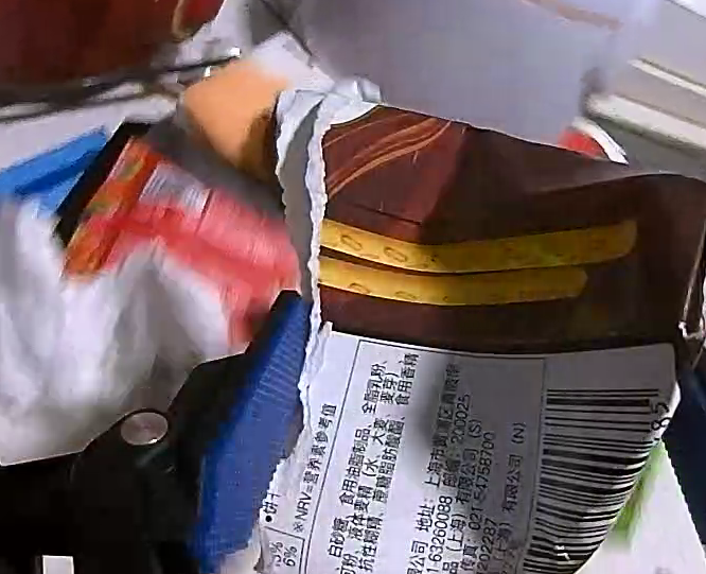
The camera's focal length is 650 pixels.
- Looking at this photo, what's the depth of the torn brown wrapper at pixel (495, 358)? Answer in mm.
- 110 mm.
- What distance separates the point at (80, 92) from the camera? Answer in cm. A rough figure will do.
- I'd estimate 36 cm.
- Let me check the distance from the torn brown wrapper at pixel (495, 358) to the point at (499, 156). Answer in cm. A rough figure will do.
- ~4 cm
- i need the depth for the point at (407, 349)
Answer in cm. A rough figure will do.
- Estimated at 12 cm.
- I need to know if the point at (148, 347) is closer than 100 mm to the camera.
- No
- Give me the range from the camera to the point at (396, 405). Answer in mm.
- The depth is 114 mm.
